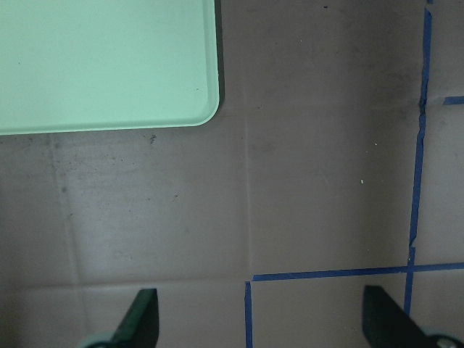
the mint-green tray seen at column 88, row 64 separation from fingertips (cm) = 36.6
